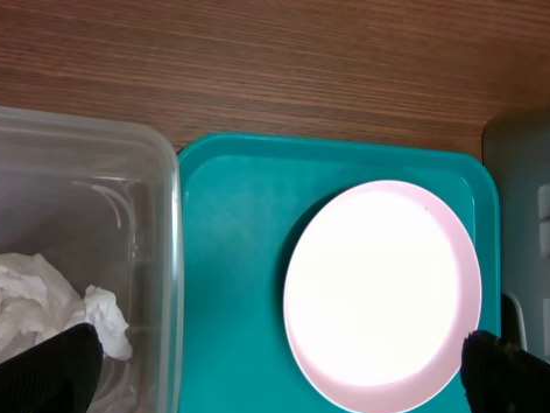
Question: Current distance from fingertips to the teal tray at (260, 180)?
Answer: 209 millimetres

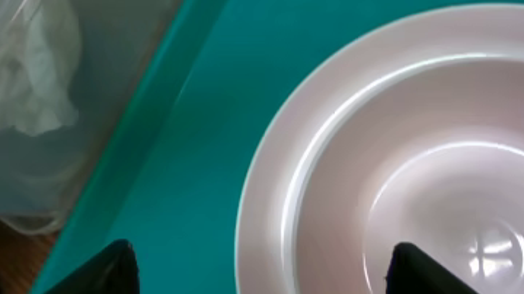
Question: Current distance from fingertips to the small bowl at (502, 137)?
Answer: 135 millimetres

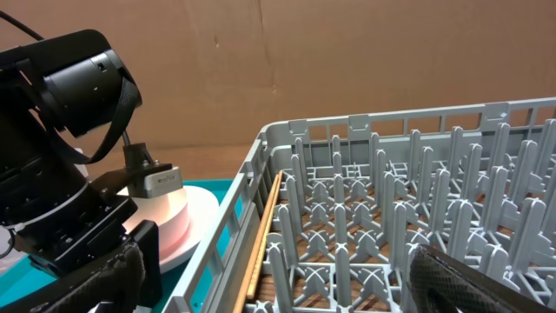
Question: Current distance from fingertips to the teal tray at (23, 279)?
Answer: 441 millimetres

